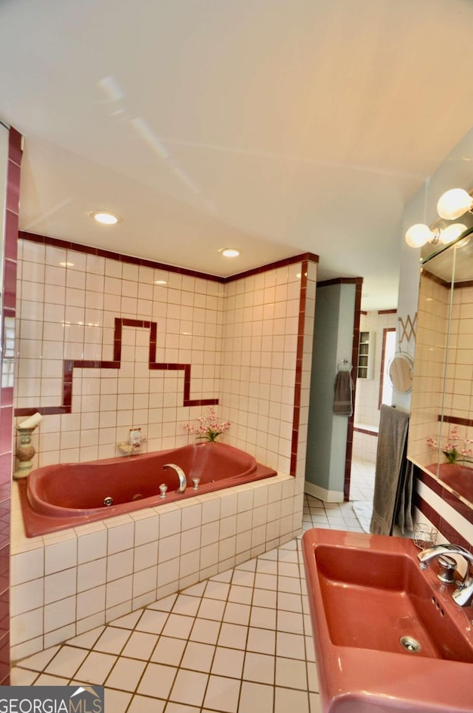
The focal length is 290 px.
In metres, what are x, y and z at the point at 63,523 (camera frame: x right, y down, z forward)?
(-0.97, 0.93, 1.63)

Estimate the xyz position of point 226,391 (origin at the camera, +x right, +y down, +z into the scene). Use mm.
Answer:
(-111, 379, 3174)

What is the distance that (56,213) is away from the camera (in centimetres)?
189

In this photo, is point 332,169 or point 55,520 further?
point 55,520

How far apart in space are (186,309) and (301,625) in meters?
2.59

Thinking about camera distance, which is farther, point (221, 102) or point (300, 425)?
point (300, 425)

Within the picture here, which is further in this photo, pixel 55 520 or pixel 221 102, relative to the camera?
pixel 55 520

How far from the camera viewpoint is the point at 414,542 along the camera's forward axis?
1.13m

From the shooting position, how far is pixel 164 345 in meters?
2.88

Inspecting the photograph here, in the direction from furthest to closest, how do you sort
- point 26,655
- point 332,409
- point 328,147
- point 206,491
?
point 332,409, point 206,491, point 26,655, point 328,147

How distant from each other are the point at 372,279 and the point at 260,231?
5.53 ft

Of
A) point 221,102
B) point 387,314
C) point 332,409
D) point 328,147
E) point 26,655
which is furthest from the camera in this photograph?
point 387,314

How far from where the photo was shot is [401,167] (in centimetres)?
126

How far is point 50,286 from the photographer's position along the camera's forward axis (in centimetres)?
232

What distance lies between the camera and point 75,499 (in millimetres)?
2307

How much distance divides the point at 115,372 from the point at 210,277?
1399mm

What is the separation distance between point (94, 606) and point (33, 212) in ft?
7.76

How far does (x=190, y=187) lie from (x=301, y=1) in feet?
2.93

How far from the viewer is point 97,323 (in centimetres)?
253

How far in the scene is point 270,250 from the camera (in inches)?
94.5

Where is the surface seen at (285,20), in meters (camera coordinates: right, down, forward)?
(0.12, -0.85, 0.74)

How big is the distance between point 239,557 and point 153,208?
8.08 feet

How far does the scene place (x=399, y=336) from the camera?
1.58 m
